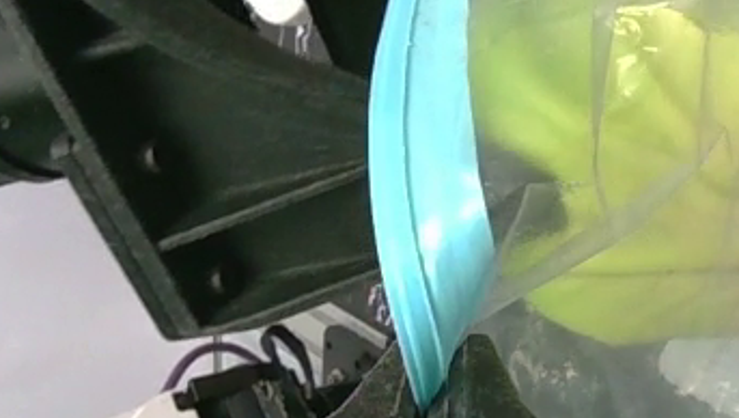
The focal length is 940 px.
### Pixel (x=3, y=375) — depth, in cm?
Approx. 80.9 cm.

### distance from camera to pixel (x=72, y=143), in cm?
Approx. 18.3 cm.

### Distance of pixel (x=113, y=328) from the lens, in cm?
Approx. 84.9 cm.

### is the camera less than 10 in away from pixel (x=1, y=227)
No.

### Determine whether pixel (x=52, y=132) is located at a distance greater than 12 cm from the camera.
Yes.

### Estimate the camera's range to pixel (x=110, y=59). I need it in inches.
Approx. 7.1 in.

